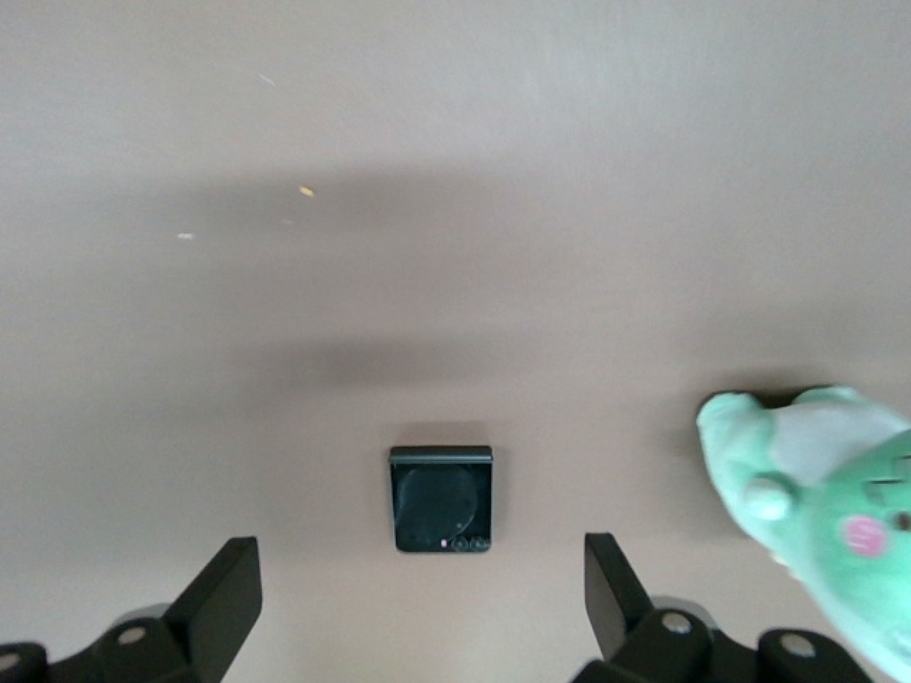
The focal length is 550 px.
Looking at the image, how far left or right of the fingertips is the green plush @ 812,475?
right: 0.188 m
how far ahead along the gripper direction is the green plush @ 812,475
0.105 m
